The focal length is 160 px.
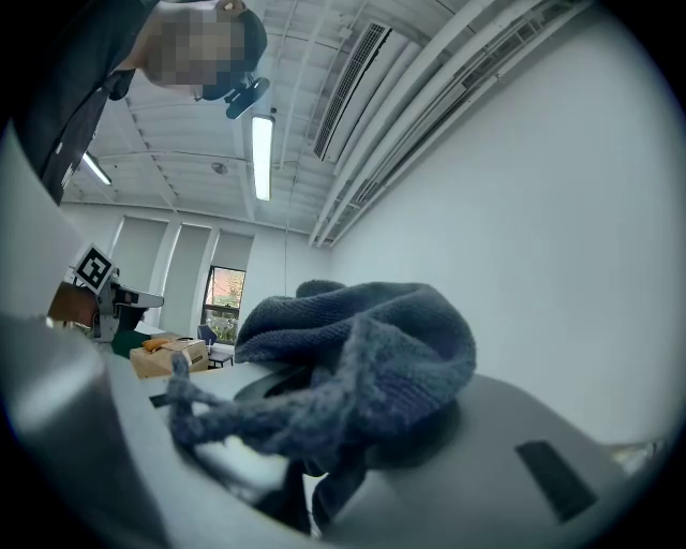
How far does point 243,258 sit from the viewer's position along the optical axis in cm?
276.7

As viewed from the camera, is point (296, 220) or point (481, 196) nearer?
point (481, 196)

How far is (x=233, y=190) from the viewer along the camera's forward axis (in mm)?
2086

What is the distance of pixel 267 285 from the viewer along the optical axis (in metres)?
2.686

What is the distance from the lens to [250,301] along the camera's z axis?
2.516m

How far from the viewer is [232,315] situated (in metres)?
2.538

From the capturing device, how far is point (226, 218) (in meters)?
2.632

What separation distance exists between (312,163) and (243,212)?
1.708 metres

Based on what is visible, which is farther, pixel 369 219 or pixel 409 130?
pixel 369 219

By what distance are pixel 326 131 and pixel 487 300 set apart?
1.671 meters

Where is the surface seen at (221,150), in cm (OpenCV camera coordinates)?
(-151.2, -144.2, 137.7)

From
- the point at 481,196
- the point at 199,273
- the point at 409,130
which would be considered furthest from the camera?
the point at 199,273

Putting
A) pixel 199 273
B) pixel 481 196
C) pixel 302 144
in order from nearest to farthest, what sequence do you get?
pixel 481 196
pixel 302 144
pixel 199 273

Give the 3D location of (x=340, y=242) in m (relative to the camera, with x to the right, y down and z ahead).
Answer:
(-0.136, -0.498, 2.804)

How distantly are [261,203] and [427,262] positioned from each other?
8.753ft

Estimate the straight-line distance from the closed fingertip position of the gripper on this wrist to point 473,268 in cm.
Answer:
92.1

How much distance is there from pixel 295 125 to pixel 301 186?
0.892 m

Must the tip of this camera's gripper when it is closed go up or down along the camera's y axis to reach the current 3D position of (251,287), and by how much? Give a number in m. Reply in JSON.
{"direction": "down", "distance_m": 0.233}

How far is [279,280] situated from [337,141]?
2.339 metres

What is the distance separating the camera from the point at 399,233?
1.369 metres

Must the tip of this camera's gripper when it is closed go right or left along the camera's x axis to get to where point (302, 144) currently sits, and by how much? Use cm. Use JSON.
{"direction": "left", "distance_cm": 47.7}

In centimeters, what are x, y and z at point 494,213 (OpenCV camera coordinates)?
(74.8, -29.4, 63.8)

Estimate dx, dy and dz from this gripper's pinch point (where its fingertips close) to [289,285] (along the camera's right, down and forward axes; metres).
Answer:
(-1.042, 0.206, 2.728)

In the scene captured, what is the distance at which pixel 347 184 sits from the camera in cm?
178.1

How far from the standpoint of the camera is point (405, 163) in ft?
3.994

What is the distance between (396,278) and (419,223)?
1.567 feet

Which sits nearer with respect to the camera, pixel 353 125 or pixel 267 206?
pixel 353 125
